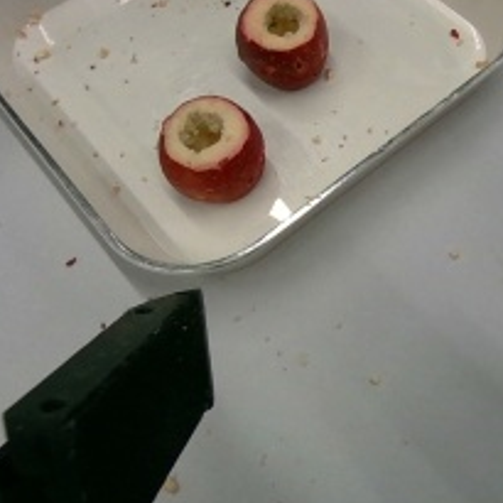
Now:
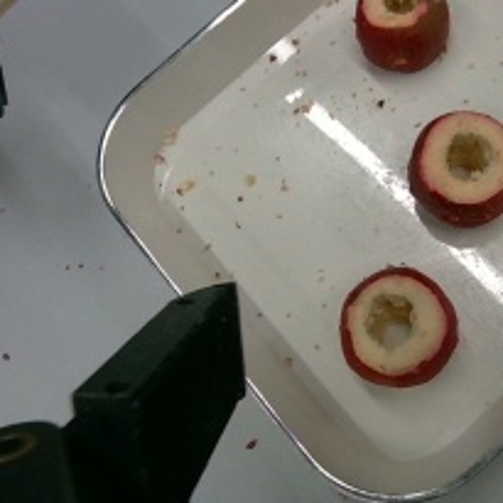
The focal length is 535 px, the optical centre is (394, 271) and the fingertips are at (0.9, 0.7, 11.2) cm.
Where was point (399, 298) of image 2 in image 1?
[212, 117]
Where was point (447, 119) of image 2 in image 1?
out of view
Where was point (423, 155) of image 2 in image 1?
[245, 15]
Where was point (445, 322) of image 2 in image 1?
[248, 131]
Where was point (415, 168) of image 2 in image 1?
[238, 24]
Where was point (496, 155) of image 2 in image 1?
[306, 19]
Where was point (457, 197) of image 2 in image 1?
[270, 45]
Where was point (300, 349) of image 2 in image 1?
[128, 181]
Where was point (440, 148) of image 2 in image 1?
[260, 12]
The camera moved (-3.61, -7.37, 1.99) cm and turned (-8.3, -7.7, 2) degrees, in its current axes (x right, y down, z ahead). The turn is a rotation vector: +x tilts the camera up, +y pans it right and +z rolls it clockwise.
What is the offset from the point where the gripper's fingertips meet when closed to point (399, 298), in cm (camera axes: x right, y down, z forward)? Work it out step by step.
Match in image 1: (212, 117)
Lens distortion: small
With the camera's turn undone = (212, 117) rotated by (8.3, 7.7, -2) degrees = (275, 42)
Parallax in y = 42 - 298 = -256 px
Pixels from centre = 42 - 271 = -229 px
Depth = (focal length × move down - pixels from centre × move ahead) / parallax = (535 × (-7.37) - (-229) × 1.99) / (-256) = (-3942.95 - (-455.71)) / (-256) = -3487.24 / (-256) = 13.6 cm
Right of the camera = (x - centre x) × depth / focal length = (399 - 394) × 13.6 / 535 = 0.1 cm
Down from the camera = (y - centre y) × depth / focal length = (298 - 271) × 13.6 / 535 = 0.7 cm
Offset = (right, down, depth) - fingertips = (0.1, 0.7, 13.6) - (0.9, 0.7, 11.2) = (-0.8, 0.0, 2.4) cm
Is that point where the fingertips would close? no
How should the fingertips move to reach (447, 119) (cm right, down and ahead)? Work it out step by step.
Match in image 1: out of view, so can't triangulate
Depth by eye ≈ 14.2 cm
Right of the camera = (x - centre x) × depth / focal length = (447 - 394) × 14.2 / 535 = 1.4 cm
Down from the camera = (y - centre y) × depth / focal length = (119 - 271) × 14.2 / 535 = -4.0 cm
Offset = (right, down, depth) - fingertips = (1.4, -4.0, 14.2) - (0.9, 0.7, 11.2) = (0.5, -4.7, 3.0) cm
Is that point where the fingertips would close? no
